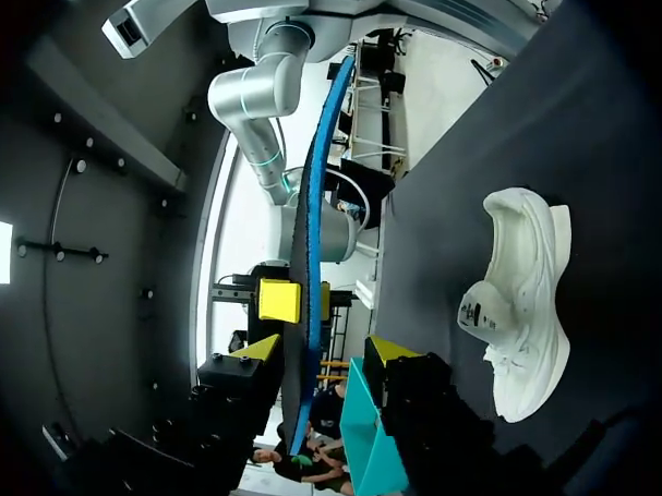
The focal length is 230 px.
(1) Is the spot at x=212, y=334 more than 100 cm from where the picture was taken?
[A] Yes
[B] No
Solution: [A] Yes
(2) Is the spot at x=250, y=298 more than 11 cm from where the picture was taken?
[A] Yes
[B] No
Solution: [A] Yes
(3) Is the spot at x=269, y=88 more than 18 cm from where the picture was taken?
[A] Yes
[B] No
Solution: [A] Yes
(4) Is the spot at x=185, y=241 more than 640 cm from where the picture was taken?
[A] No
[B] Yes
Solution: [A] No
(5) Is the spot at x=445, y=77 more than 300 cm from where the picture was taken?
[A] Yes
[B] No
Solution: [B] No
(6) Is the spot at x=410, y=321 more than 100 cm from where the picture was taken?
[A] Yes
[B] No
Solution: [B] No
